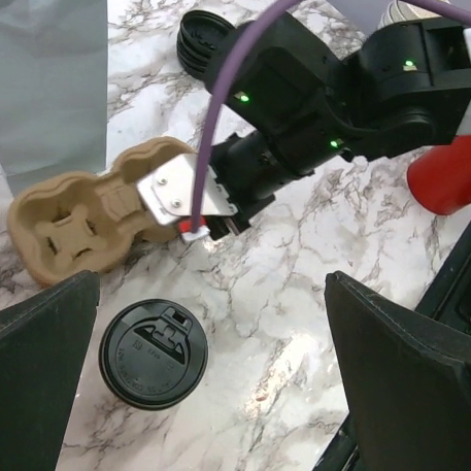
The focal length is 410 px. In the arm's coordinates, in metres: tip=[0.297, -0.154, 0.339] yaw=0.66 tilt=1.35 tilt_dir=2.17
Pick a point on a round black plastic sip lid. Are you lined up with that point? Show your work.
Round black plastic sip lid: pixel (155, 349)
Spot straight below the gripper: (151, 360)
Error right in the picture ≈ 0.002 m
Error up in the picture ≈ 0.010 m
Picture right, in the arm's axes = (cos(yaw), sin(yaw)) = (cos(0.66), sin(0.66)) = (0.790, 0.613)
Picture up, in the arm's axes = (-sin(yaw), cos(yaw)) = (-0.613, 0.790)
Move = error right · picture right + error up · picture up = 0.002 · (0.790, 0.613) + 0.010 · (-0.613, 0.790) = (-0.005, 0.009) m
Goal = tip + move = (0.297, -0.154) + (-0.005, 0.009) = (0.292, -0.145) m
Distance to move = √((-0.005)² + 0.009²) = 0.010 m
Lined up (within 0.02 m)? 0.010 < 0.02, so yes
